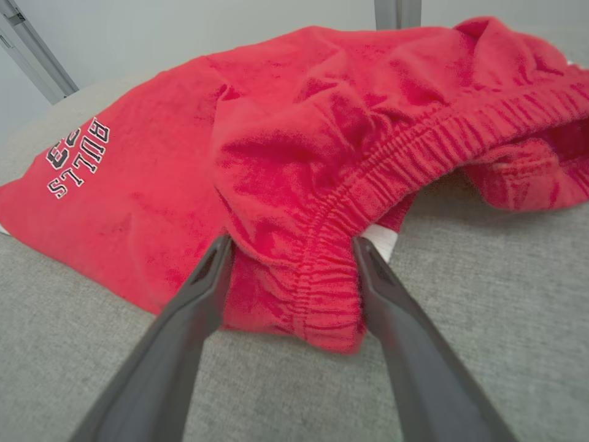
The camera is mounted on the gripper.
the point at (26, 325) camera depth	155mm
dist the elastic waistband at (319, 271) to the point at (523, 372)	65mm
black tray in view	no
